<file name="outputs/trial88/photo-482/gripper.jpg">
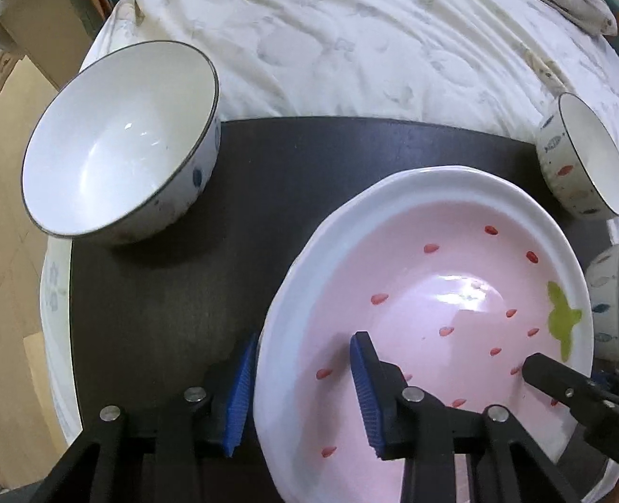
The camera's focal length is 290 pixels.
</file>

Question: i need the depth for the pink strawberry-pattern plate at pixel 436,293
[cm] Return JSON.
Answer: {"value_cm": 13.8}

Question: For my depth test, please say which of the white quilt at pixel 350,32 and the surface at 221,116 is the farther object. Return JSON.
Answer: {"value": "white quilt at pixel 350,32"}

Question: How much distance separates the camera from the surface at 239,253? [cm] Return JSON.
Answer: {"value_cm": 15.2}

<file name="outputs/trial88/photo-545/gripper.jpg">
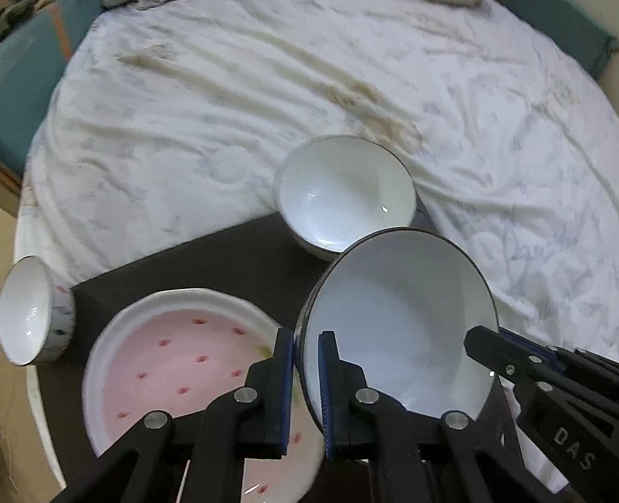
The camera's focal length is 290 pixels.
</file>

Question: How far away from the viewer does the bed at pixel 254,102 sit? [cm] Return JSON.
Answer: {"value_cm": 34.1}

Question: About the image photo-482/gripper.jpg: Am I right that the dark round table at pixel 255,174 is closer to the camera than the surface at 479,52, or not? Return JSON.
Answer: {"value": true}

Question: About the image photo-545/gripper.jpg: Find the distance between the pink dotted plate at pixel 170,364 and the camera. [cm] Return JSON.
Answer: {"value_cm": 20.9}

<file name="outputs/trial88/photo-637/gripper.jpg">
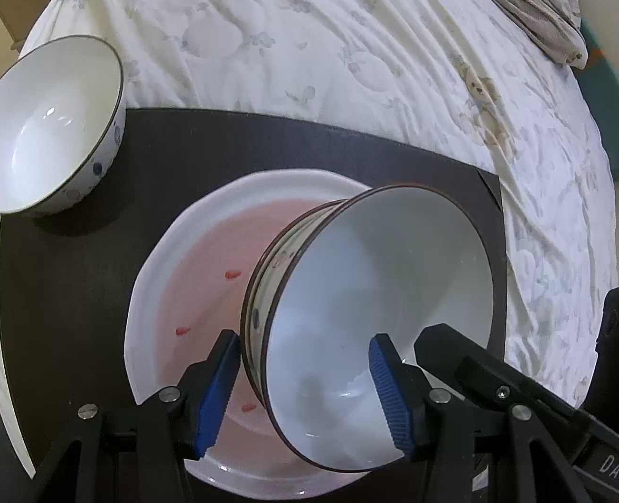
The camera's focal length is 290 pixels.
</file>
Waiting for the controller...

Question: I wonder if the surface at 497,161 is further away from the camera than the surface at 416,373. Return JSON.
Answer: {"value": true}

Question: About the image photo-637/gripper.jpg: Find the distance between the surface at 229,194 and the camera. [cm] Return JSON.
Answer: {"value_cm": 13.9}

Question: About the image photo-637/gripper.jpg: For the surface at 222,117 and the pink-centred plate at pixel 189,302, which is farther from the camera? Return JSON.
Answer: {"value": "surface at 222,117"}

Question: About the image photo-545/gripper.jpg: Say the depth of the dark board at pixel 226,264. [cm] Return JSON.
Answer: {"value_cm": 26.4}

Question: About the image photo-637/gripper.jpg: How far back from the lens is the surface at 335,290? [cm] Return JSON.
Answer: {"value_cm": 13.7}

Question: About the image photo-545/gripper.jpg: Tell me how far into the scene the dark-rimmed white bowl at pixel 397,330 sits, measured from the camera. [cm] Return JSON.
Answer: {"value_cm": 14.7}

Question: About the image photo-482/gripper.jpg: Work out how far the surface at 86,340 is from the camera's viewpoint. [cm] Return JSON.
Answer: {"value_cm": 13.2}

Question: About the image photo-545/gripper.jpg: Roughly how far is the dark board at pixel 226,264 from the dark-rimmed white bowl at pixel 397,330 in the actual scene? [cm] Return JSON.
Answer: {"value_cm": 17.4}

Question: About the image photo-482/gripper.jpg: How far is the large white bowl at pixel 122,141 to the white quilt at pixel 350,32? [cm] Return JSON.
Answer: {"value_cm": 20.6}

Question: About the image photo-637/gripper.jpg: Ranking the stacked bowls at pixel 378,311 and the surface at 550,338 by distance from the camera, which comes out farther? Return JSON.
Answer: {"value": "surface at 550,338"}

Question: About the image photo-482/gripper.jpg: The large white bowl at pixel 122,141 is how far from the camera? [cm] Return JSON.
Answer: {"value_cm": 14.3}

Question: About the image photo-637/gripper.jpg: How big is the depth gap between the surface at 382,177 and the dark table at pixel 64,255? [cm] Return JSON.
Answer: {"value_cm": 9.2}

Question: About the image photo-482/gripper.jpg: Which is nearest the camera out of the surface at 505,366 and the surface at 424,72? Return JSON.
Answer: {"value": "surface at 505,366"}

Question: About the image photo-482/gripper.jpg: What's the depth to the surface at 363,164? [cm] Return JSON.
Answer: {"value_cm": 17.2}

